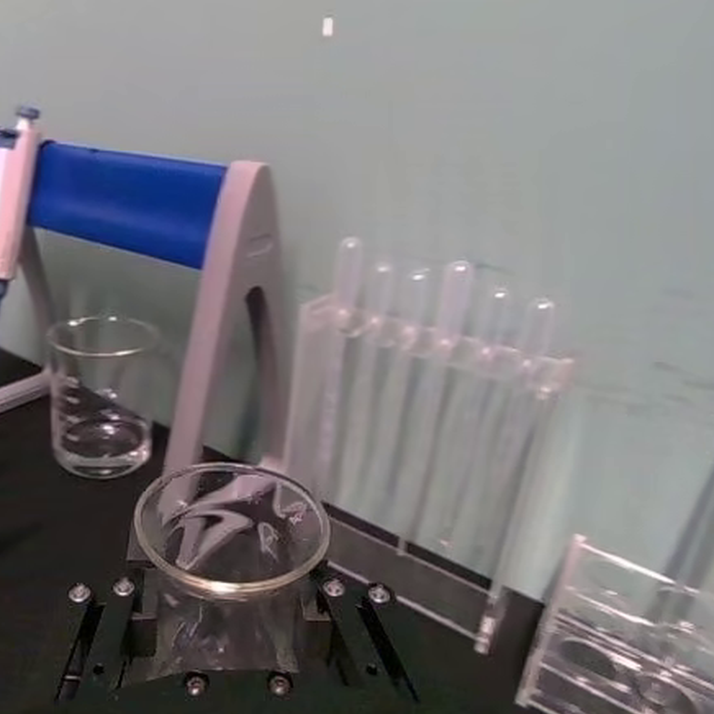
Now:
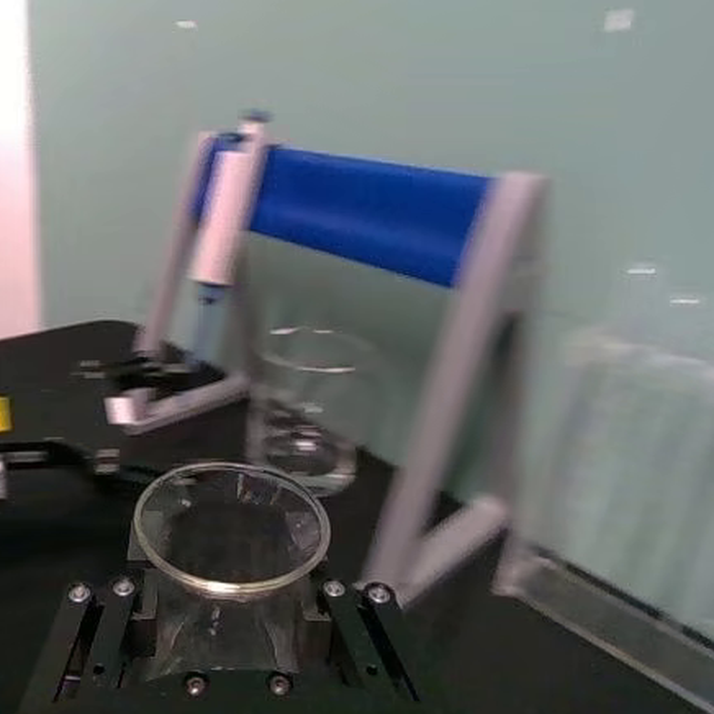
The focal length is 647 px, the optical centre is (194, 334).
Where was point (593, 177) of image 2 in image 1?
[323, 165]
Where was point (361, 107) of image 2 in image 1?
[134, 103]
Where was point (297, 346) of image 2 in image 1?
[91, 334]
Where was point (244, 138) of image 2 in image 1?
[17, 134]
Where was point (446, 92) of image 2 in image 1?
[203, 89]
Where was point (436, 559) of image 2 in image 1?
hidden
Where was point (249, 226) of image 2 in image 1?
[26, 220]
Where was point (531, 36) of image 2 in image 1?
[264, 39]
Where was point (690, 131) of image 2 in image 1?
[386, 124]
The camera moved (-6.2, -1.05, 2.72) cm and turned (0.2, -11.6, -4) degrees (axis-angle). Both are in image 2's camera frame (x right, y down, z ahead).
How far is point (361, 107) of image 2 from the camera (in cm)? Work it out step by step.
Same point in image 1: (134, 103)
Lens distortion: small
Without the rotation = (134, 103) rotated by (-0.2, 11.6, 4) degrees = (282, 106)
Parallax in x = 282 - 361 = -79 px
Pixels from centre = 282 - 194 = 88 px
Depth = (focal length · move right - pixels from centre · move ahead) / parallax = (647 · (-6.2) - 88 · 2.72) / (-79) = (-4011.4 - 239.36) / (-79) = -4250.76 / (-79) = 53.8 cm
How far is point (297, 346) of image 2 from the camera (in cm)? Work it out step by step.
Same point in image 1: (91, 334)
Lens distortion: small
Without the rotation = (91, 334) rotated by (-0.2, 11.6, 4) degrees = (223, 334)
Parallax in x = 223 - 297 = -74 px
Pixels from centre = 223 - 194 = 29 px
Depth = (focal length · move right - pixels from centre · move ahead) / parallax = (647 · (-6.2) - 29 · 2.72) / (-74) = (-4011.4 - 78.88) / (-74) = -4090.28 / (-74) = 55.3 cm
